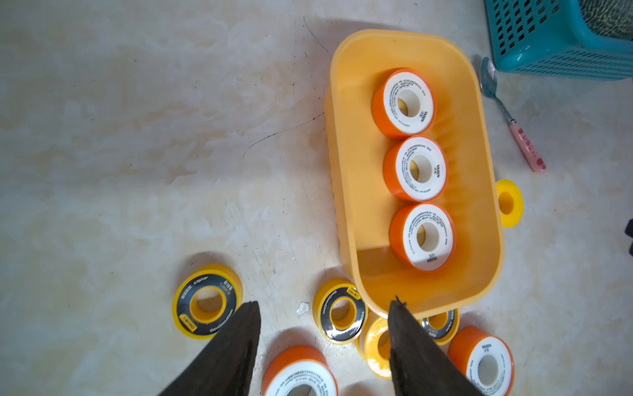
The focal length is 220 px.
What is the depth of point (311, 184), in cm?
23.8
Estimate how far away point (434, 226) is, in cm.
24.8
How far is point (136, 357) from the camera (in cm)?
18.7
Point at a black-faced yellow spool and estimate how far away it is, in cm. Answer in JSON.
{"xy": [339, 308], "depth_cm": 23.1}
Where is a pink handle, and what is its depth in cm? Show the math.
Position in the image: (535, 161)
Opposite edges: (513, 124), (542, 172)
Apparent size = sqrt((542 - 513)**2 + (172 - 124)**2) = 56 px
Real size ~ 7.8 cm
Depth = focal length * real size / apparent size = 220 * 7.8 / 56 = 30.6 cm
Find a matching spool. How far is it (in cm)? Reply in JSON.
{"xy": [198, 320], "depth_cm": 18.5}
